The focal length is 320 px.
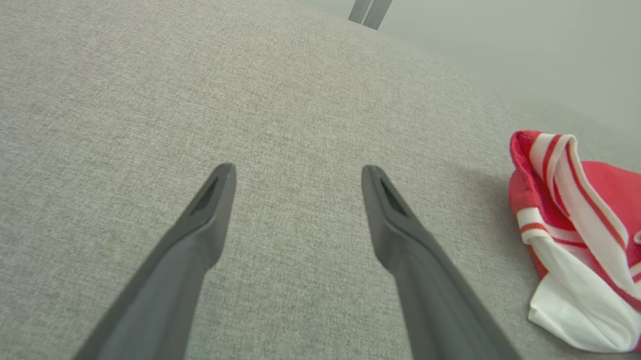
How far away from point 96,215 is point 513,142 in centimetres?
25.0

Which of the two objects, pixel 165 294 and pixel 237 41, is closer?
pixel 165 294

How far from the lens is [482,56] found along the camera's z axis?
2.575 ft

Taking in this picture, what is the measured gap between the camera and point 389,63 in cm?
33.4

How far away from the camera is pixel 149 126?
0.577 feet

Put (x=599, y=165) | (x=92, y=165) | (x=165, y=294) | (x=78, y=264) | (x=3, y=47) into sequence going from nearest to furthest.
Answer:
1. (x=165, y=294)
2. (x=78, y=264)
3. (x=92, y=165)
4. (x=3, y=47)
5. (x=599, y=165)

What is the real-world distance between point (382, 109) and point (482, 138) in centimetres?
9.8

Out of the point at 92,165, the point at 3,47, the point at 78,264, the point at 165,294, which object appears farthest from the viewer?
the point at 3,47

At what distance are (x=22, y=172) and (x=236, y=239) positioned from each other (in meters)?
0.111

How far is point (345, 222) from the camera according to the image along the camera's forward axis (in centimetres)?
18.6

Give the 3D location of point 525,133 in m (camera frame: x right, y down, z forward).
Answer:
(0.135, -0.031, 0.216)

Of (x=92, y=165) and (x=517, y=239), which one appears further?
(x=517, y=239)

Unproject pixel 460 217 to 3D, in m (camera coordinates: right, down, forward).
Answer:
(0.093, 0.025, 0.220)

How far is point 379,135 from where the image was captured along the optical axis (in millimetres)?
243

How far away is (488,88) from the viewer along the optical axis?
0.389 metres

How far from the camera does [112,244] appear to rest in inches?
5.39

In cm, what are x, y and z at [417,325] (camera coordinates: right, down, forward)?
(2.0, 3.0, 6.9)

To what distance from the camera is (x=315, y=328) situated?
15.1 centimetres

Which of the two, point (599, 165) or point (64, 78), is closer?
point (64, 78)

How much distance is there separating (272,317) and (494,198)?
18.5 cm

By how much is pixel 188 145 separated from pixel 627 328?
0.857ft

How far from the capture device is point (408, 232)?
79mm
